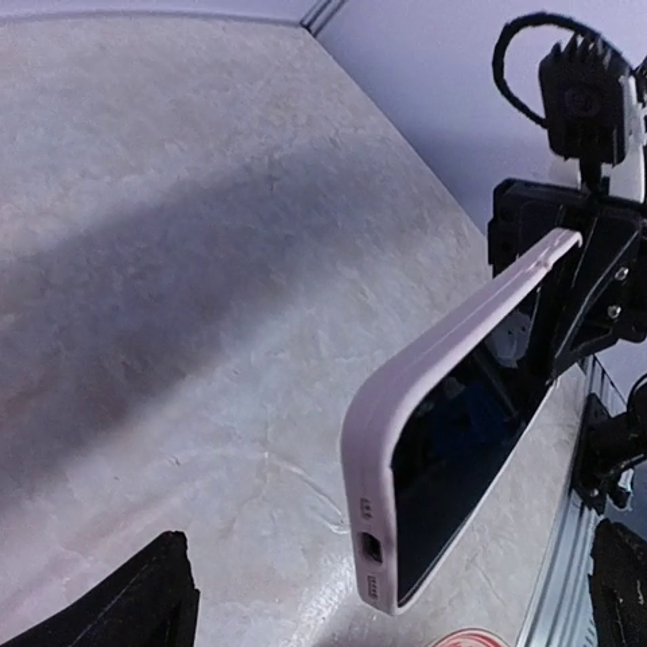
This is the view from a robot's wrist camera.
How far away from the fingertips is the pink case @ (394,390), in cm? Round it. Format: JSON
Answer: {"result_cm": 4}
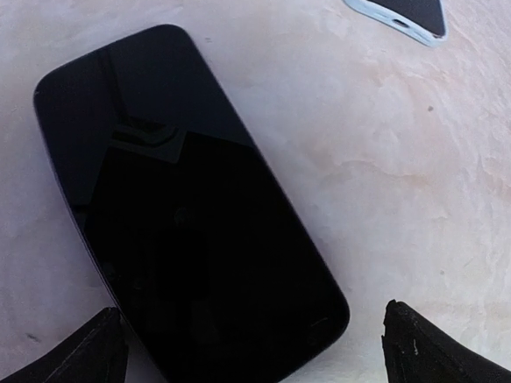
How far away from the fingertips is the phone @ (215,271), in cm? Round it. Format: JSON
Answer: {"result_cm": 2}
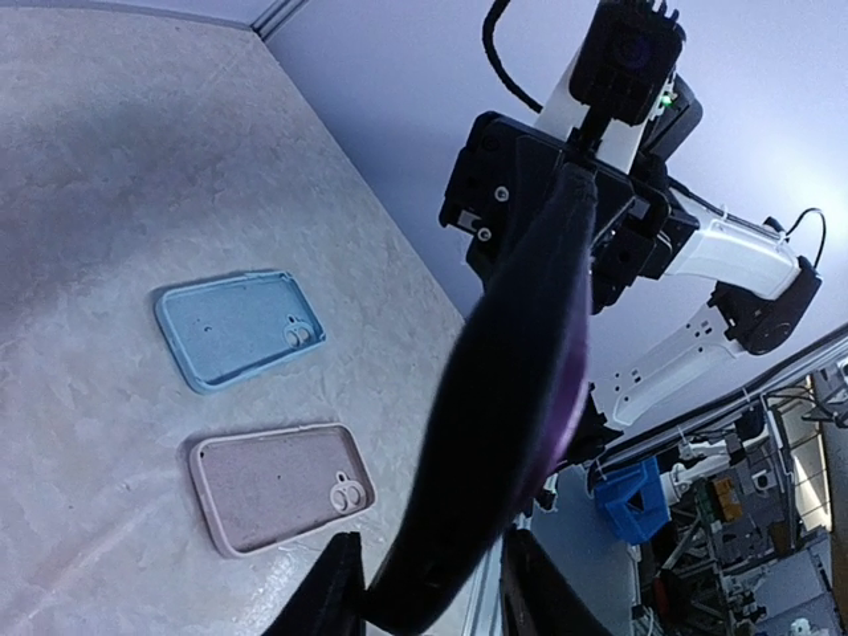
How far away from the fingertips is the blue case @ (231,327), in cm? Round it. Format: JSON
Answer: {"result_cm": 28}
